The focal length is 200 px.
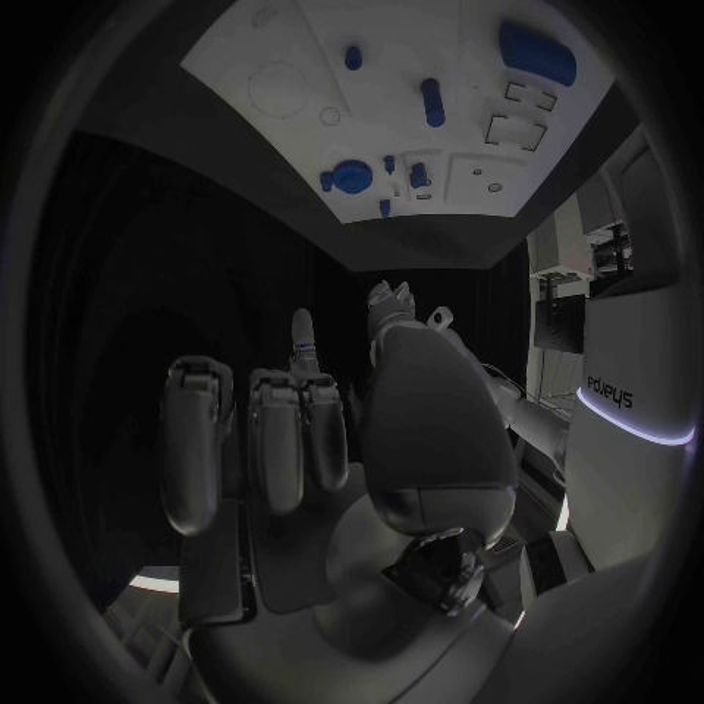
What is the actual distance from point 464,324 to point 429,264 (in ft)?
2.56

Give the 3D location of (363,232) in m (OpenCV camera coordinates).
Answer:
(0.041, -0.245, 0.470)

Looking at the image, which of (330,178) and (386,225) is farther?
(386,225)

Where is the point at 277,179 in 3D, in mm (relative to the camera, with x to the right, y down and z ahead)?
(-115, -231, 270)

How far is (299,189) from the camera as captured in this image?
0.30m

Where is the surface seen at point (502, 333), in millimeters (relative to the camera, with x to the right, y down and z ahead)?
(1124, -106, 1166)

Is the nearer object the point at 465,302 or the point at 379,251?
the point at 379,251

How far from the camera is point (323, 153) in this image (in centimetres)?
21.8

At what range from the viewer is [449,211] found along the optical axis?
332 millimetres

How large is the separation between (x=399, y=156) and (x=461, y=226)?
0.26 meters

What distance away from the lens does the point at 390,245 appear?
0.54 meters

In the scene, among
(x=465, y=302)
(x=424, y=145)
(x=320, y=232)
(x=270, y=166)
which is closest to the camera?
(x=424, y=145)

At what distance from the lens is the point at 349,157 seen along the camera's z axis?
0.744ft

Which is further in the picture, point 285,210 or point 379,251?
point 379,251

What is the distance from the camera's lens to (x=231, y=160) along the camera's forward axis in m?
0.21

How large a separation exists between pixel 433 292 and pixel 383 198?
1.02m

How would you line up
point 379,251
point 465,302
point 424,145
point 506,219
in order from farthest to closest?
point 465,302 > point 379,251 > point 506,219 > point 424,145

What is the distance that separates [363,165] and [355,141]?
40 mm

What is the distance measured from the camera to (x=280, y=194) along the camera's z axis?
0.31 metres

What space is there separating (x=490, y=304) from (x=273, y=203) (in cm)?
143.8

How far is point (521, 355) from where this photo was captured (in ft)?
3.57

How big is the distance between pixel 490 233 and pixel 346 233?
369 mm

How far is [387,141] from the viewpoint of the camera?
19.5 cm
